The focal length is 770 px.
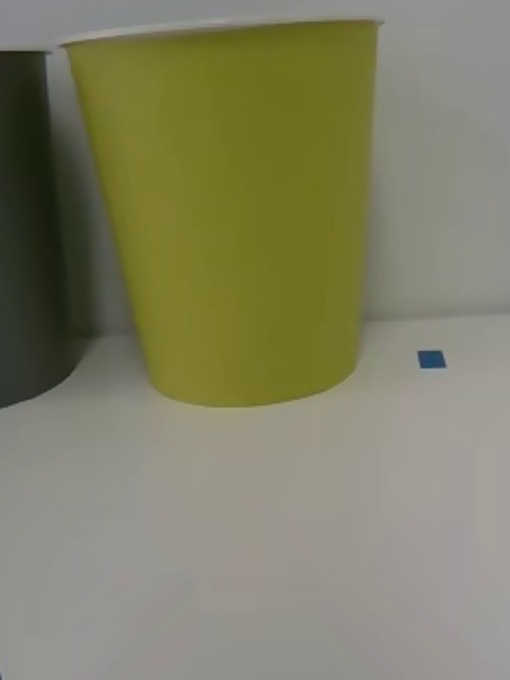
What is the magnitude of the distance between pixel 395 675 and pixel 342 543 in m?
0.092

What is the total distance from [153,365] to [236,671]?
30.1 centimetres

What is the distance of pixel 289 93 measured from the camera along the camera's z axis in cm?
45.5

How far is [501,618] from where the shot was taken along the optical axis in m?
0.297

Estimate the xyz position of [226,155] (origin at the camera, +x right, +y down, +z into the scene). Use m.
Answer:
(-0.016, -0.105, 0.463)

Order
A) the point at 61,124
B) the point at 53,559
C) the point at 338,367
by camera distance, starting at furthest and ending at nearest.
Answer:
1. the point at 61,124
2. the point at 338,367
3. the point at 53,559

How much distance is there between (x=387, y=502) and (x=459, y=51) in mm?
373

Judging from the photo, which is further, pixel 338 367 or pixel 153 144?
pixel 338 367

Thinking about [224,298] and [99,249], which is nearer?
[224,298]

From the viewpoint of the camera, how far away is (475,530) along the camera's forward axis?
360 mm

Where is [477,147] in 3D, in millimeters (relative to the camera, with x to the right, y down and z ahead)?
(176, -150, 625)

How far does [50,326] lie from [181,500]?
225mm

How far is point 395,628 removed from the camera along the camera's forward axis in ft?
0.974

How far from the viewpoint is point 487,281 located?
666mm

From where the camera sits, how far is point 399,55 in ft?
1.981

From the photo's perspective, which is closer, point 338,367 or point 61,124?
point 338,367

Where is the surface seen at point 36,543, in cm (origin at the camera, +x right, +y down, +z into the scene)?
(-11.0, 10.2, 38.1)

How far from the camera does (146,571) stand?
0.350m

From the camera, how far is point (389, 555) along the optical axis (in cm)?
34.5

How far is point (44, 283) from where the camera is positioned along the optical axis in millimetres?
569

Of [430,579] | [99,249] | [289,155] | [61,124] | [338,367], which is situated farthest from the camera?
[99,249]

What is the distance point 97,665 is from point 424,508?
17.9 centimetres

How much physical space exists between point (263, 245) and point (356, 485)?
0.162 meters
